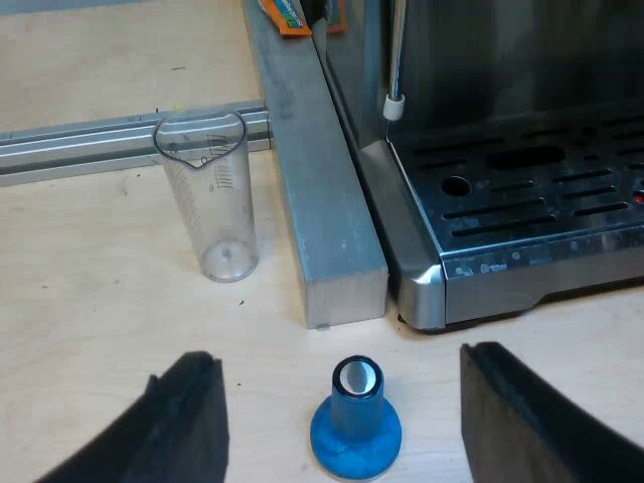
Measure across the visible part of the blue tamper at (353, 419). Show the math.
True size ≈ 4.9 cm
Opposite edges: (310, 436), (392, 406)
Apparent size = sqrt((392 - 310)^2 + (436 - 406)^2) = 87 px
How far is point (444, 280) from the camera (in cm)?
35.3
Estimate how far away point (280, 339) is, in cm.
38.7
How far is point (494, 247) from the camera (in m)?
0.361
